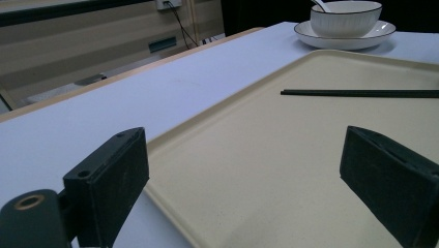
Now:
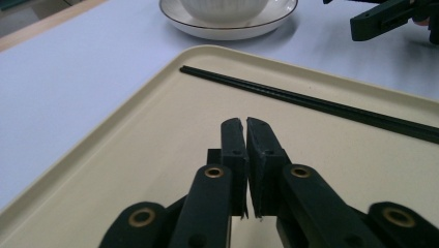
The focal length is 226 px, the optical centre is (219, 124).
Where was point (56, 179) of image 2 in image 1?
[251, 92]
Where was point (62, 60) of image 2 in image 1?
[232, 56]
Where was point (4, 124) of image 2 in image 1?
[212, 76]
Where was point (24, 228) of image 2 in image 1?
[240, 106]
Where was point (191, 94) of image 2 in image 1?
[320, 71]
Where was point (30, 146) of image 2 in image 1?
[229, 84]
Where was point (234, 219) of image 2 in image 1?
[358, 114]
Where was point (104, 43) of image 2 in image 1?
[255, 51]
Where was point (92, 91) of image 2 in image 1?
[255, 68]
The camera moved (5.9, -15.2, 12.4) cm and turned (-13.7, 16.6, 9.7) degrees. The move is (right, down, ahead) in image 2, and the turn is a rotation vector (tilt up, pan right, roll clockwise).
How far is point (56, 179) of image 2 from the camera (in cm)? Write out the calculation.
Same point in image 1: (251, 92)
Lens distortion: small
Corrected for the turn = (251, 92) rotated by (13.7, -16.6, -9.7) degrees = (174, 34)
Disparity in y = 34 - 179 = -145 px
Pixels from centre = 34 - 124 = -90 px
Depth = (focal length * move down - pixels from centre * move ahead) / disparity = (226 * (-15.2) - (-90) * 12.4) / (-145) = (-3435.2 - (-1116)) / (-145) = -2319.2 / (-145) = 16.0 cm
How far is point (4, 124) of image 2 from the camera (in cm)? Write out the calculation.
Same point in image 1: (212, 76)
Lens distortion: small
Corrected for the turn = (212, 76) rotated by (13.7, -16.6, -9.7) degrees = (126, 18)
Disparity in x = 126 - 4 = 122 px
Pixels from centre = 126 - 219 = -93 px
Depth = (focal length * move right - pixels from centre * move ahead) / disparity = (226 * 5.9 - (-93) * 12.4) / 122 = (1333.4 - (-1153.2)) / 122 = 2486.6 / 122 = 20.4 cm
